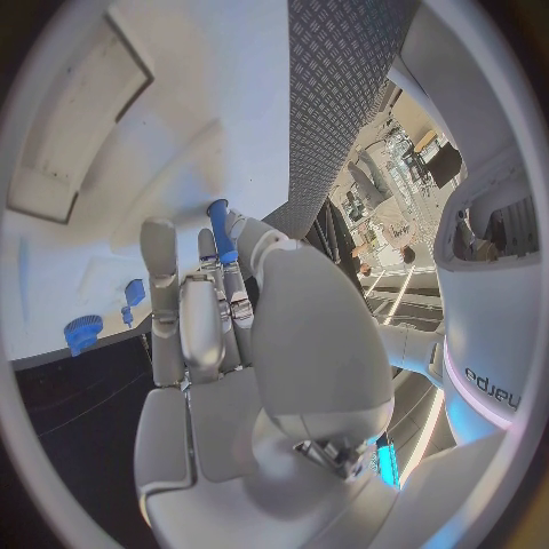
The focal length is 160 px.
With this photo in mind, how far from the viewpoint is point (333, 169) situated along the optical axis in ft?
0.706

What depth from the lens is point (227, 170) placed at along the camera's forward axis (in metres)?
0.110

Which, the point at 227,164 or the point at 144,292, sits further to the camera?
the point at 144,292

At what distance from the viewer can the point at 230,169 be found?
112 millimetres

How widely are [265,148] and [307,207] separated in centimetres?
22.3

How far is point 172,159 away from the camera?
71 mm

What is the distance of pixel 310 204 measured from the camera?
310mm

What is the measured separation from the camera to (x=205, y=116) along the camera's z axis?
0.209ft

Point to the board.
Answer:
(173, 113)

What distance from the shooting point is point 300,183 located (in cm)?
20.9

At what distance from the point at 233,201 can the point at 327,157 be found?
0.136 meters

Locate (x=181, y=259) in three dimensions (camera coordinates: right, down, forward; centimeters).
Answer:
(-11.0, -1.5, 17.4)

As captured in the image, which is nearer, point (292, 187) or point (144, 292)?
point (144, 292)

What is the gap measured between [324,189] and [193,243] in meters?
0.242

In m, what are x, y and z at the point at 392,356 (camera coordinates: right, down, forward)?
(0.322, 0.172, 0.306)

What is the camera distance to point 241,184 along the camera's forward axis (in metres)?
0.137

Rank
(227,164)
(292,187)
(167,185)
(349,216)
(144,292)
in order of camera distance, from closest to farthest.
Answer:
(167,185) → (227,164) → (144,292) → (292,187) → (349,216)

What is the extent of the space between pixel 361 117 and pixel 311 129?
0.074m
